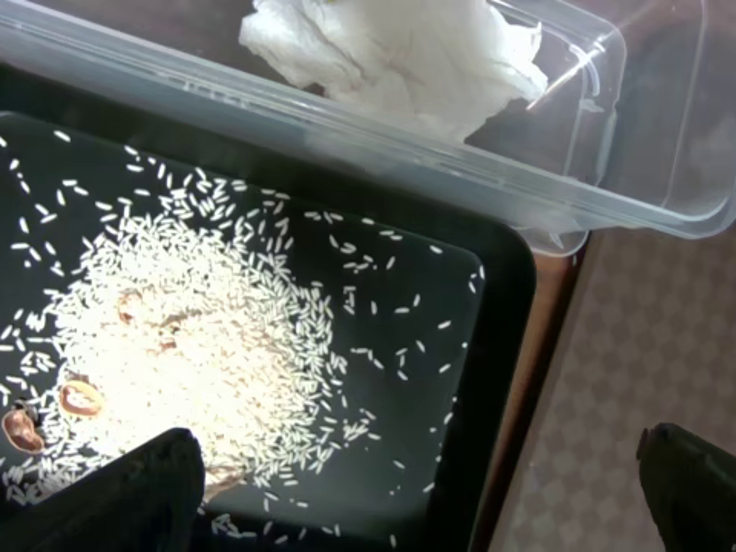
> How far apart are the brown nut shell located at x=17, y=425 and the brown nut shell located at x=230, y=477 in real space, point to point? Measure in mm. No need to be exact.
95 millimeters
